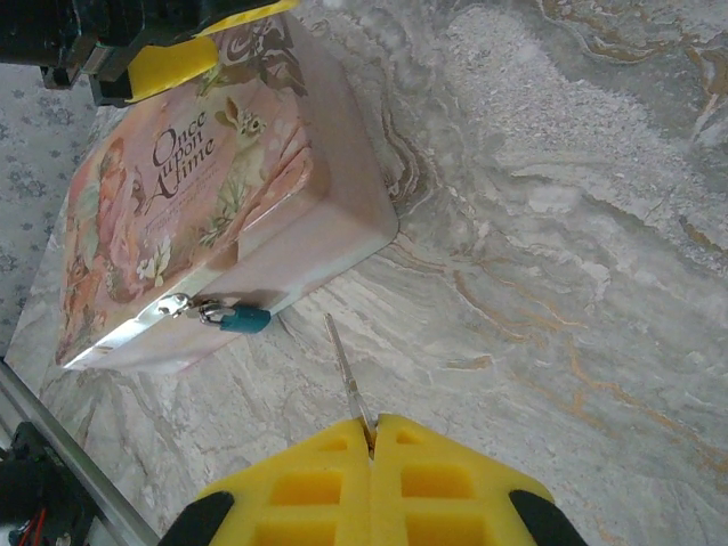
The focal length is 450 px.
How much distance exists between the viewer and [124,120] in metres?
0.34

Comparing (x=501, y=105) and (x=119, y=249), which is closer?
(x=501, y=105)

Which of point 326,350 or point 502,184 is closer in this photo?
point 502,184

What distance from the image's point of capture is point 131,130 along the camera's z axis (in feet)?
1.09

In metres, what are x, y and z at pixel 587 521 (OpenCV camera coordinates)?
(0.091, 0.102, 0.179)

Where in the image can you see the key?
(345, 372)

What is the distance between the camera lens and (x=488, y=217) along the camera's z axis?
23.9 cm

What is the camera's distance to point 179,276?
0.25 metres

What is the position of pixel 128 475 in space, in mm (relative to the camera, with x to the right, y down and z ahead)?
(-198, 171, 371)

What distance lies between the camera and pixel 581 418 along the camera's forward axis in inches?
7.48

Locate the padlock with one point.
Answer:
(245, 320)

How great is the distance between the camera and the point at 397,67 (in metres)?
0.31

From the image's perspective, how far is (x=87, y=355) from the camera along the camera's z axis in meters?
0.29

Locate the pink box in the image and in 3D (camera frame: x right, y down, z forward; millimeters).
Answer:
(204, 194), at (-89, -44, 250)

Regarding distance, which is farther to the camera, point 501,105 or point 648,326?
point 501,105

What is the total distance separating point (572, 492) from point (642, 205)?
12.9 cm

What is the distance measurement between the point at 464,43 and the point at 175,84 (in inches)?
7.15

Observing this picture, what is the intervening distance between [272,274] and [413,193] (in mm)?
98

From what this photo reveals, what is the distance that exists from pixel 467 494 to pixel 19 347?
69.9 centimetres

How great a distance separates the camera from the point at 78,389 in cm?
45.9
